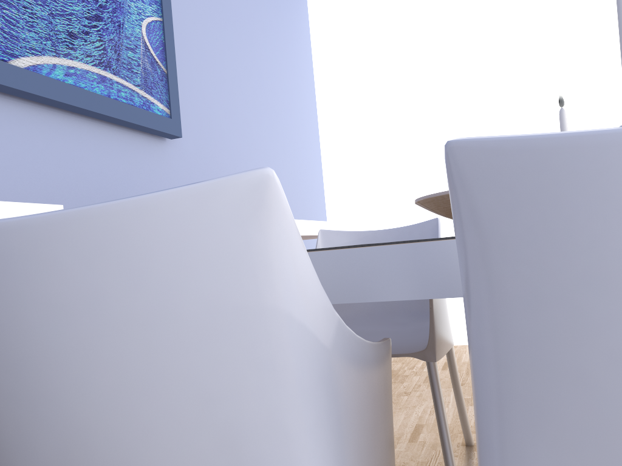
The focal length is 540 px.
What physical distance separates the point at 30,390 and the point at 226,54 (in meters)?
2.40

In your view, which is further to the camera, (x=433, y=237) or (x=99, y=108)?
(x=433, y=237)

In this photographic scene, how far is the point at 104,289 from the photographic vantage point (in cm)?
44

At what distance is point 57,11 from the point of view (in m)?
1.53

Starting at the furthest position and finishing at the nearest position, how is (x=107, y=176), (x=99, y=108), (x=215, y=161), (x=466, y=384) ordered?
(x=466, y=384) > (x=215, y=161) > (x=107, y=176) > (x=99, y=108)

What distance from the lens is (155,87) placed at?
1938 mm

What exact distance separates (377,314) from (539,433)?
1.51 metres

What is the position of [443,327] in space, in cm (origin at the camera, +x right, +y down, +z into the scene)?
(39, 28, 159)

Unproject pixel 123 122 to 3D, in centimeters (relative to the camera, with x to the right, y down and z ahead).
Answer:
(-62, -36, 178)

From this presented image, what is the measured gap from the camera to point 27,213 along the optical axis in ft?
2.92

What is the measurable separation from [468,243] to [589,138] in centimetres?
11

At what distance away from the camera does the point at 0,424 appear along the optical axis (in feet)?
1.68

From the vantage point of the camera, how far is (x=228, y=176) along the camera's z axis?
17.0 inches

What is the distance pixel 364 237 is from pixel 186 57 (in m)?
1.10

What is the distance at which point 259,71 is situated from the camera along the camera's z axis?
118 inches

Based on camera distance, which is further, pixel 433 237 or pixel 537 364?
pixel 433 237

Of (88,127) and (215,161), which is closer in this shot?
(88,127)

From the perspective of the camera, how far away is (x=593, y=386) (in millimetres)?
351

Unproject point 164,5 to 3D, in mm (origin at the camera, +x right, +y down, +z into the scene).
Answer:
(-553, -864, 2040)

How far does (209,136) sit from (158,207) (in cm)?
205

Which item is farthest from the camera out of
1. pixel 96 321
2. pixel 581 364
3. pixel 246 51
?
pixel 246 51

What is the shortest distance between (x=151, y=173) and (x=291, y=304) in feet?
5.41

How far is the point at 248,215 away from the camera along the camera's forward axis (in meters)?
0.44
